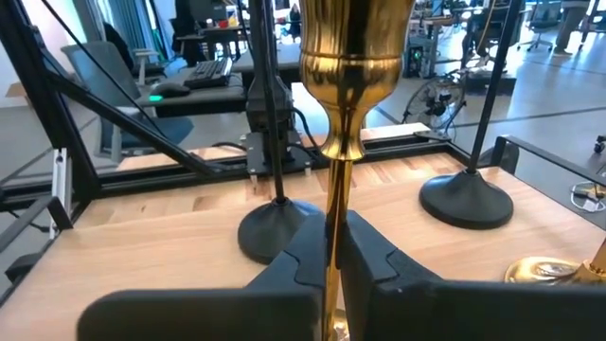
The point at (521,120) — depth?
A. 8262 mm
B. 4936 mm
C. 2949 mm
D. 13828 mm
C
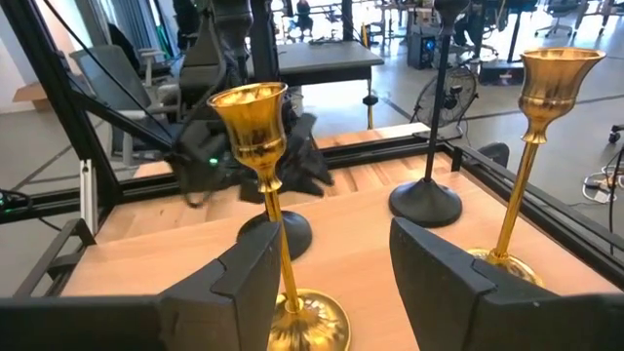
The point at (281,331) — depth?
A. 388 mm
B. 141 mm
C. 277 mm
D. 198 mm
D
